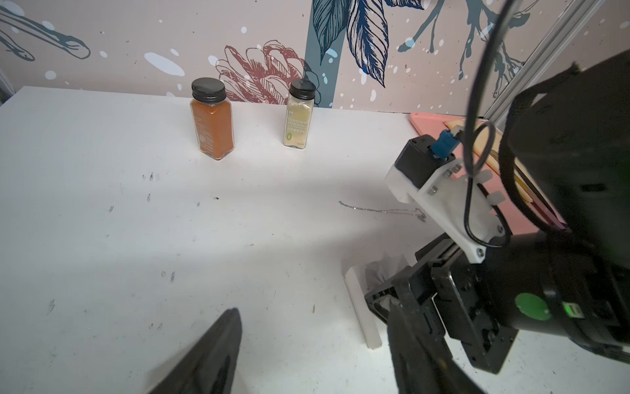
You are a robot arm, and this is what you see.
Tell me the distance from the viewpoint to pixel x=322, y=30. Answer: Close to 465 millimeters.
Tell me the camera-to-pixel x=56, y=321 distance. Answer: It's 200 millimeters away.
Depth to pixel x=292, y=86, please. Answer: Around 353 millimeters.
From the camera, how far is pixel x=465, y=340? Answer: Pixel x=465, y=340 sits about 143 millimeters away.
